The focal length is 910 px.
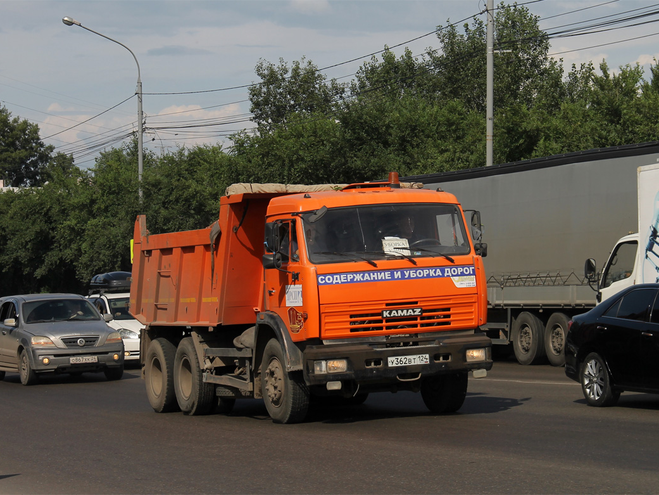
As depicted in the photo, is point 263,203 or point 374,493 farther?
point 263,203

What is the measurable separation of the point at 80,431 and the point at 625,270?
386 inches

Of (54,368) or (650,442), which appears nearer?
(650,442)

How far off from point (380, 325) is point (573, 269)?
395 inches

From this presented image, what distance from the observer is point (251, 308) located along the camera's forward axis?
1165cm

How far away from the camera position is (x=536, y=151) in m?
32.1

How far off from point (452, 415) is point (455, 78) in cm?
5418

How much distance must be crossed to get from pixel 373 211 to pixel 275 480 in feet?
12.3

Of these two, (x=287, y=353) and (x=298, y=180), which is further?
(x=298, y=180)

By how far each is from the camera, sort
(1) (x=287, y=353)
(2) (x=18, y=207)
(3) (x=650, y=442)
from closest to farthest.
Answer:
(3) (x=650, y=442), (1) (x=287, y=353), (2) (x=18, y=207)

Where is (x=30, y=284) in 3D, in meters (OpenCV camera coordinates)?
(-18.04, 2.21, 55.12)

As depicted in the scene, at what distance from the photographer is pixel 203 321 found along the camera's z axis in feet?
39.7

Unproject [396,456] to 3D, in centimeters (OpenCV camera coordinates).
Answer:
(60, 187, 813)

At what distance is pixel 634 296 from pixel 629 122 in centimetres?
2340

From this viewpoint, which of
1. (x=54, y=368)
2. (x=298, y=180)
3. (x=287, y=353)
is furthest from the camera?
(x=298, y=180)

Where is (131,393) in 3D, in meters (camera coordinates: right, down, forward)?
(-3.50, 2.59, 16.17)

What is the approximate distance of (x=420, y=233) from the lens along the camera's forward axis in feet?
33.8

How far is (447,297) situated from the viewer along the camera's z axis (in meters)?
10.1

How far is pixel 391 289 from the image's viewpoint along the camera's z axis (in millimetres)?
9836

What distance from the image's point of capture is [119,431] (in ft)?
36.4

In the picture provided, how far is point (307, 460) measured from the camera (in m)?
8.19

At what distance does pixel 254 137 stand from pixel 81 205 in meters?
10.5

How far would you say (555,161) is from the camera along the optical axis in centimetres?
1931
